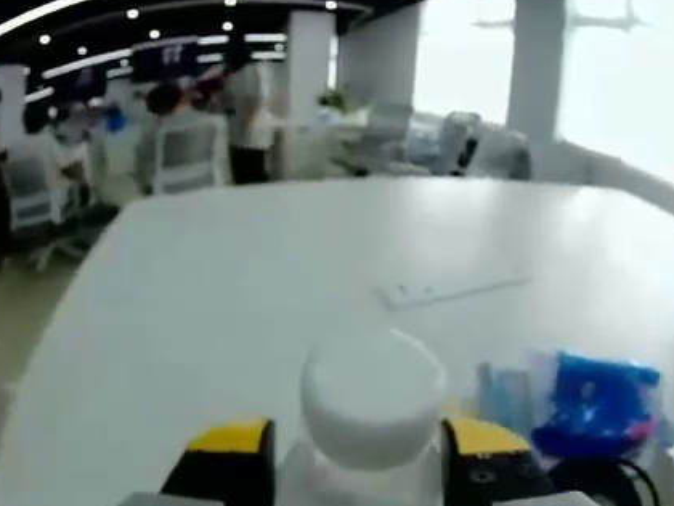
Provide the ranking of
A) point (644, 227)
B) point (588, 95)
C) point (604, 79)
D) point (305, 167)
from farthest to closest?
point (305, 167)
point (588, 95)
point (604, 79)
point (644, 227)

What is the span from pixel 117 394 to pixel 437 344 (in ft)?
1.052

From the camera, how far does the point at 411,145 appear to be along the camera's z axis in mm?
2584

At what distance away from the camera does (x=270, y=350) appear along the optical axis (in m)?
0.319

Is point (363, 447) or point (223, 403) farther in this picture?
point (223, 403)

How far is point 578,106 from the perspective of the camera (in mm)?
2035

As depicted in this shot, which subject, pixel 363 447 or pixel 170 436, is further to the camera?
pixel 170 436

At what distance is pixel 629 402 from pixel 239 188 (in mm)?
863

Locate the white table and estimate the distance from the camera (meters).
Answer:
(227,301), 0.392 meters

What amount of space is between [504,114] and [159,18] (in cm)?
497.8

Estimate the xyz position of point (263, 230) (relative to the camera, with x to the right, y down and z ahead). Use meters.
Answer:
(-0.127, -0.040, 0.587)

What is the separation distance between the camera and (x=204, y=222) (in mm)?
621

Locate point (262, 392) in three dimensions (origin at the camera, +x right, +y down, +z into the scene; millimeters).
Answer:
(-65, 118, 271)

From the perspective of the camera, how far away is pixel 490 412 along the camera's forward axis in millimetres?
223

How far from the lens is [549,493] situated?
5.3 centimetres

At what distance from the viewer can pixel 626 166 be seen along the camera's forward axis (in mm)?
1712

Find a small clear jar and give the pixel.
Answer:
[368, 455]

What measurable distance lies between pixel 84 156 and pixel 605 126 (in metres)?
4.399

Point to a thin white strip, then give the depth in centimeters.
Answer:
(454, 288), 43.5 centimeters

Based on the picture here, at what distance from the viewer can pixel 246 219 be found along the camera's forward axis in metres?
0.638
